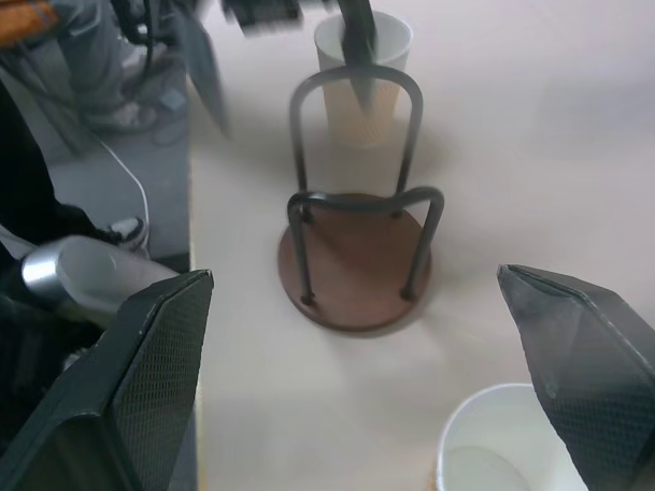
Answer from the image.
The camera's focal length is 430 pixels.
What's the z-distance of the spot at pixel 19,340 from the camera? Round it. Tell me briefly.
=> Seen from the camera, the spot at pixel 19,340 lies at a depth of 31 centimeters.
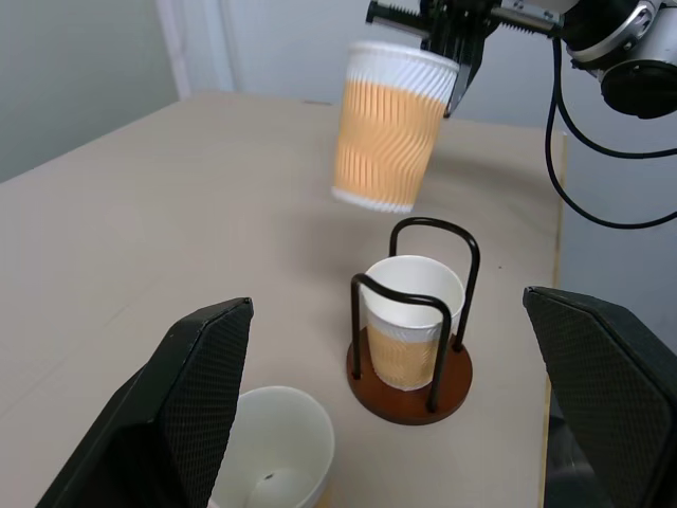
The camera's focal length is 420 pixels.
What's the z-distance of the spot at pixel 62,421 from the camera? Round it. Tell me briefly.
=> Seen from the camera, the spot at pixel 62,421 lies at a depth of 31 centimeters.
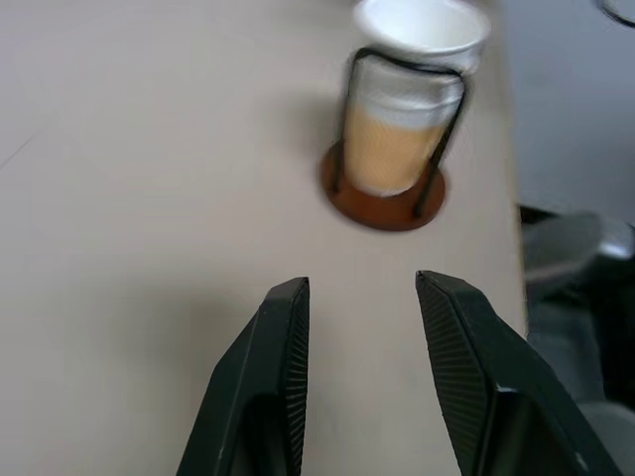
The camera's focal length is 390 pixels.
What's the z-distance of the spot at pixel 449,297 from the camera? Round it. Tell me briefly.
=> Seen from the camera, the spot at pixel 449,297 lies at a depth of 8 centimeters.
